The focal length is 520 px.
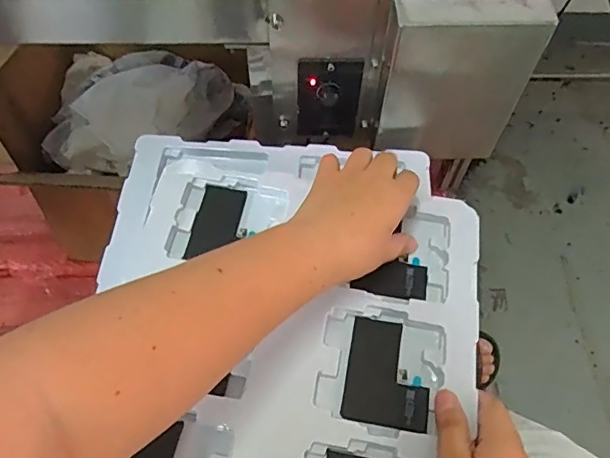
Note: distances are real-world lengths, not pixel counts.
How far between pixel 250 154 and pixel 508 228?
0.877m

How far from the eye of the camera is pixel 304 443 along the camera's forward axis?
13.93 inches

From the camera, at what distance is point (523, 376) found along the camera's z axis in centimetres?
101.4

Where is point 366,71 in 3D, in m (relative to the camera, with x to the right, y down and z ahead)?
(0.056, -0.143, 0.474)

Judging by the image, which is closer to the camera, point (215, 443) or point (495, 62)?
point (215, 443)

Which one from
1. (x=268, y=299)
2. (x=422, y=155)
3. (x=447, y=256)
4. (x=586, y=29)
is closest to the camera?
(x=268, y=299)

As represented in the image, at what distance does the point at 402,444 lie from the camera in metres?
0.357

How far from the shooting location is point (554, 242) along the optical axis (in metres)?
1.174

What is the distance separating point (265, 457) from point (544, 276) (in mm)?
957

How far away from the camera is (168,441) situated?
0.358 meters

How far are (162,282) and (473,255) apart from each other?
0.876 ft

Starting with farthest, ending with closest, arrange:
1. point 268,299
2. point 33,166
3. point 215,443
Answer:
point 33,166 → point 215,443 → point 268,299

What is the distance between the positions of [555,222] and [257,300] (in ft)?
3.571

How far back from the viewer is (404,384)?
0.382m

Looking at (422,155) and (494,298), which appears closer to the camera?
(422,155)

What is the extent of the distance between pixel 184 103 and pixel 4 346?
70.9 cm

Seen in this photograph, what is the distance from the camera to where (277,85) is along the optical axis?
49.6cm

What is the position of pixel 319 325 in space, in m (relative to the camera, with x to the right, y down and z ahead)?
(0.011, 0.074, 0.400)

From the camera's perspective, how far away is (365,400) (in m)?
0.377

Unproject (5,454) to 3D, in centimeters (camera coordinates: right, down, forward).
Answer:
(-10.3, 7.8, 18.0)

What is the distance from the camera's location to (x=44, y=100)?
906 mm

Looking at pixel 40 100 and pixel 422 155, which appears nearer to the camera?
pixel 422 155

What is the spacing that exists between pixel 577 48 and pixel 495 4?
4.130ft
